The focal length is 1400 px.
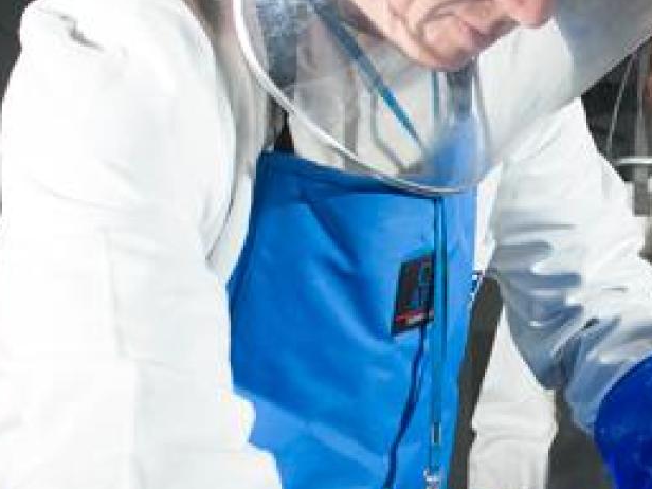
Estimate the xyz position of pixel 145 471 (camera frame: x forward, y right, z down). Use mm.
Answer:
(882, -108, 139)

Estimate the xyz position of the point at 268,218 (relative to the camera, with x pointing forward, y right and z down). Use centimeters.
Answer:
(119, -5, -2)

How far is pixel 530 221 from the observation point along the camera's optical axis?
4.89ft

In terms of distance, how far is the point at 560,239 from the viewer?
1.50m

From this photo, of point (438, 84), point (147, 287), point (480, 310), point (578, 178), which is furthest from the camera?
point (480, 310)

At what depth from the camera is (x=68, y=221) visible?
0.96 meters

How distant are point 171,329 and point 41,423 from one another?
10 centimetres

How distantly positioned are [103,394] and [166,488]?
0.07m

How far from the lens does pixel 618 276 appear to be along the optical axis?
1.50m

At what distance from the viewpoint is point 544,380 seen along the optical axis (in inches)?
62.3

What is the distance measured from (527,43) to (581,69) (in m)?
0.05

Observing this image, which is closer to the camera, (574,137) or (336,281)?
(336,281)

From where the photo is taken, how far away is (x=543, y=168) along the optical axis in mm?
1466

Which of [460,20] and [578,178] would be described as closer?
[460,20]

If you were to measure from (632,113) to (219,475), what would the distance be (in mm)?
1847

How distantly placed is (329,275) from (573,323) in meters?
0.39

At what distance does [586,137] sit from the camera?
4.96 feet

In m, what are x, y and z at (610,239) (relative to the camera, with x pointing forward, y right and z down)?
(1.51, 0.31, -0.01)

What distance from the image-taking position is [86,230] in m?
0.95

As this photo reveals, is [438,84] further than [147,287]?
Yes

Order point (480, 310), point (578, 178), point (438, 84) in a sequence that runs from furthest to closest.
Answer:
point (480, 310)
point (578, 178)
point (438, 84)

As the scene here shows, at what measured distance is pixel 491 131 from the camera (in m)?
1.22

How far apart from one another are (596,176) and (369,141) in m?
0.44
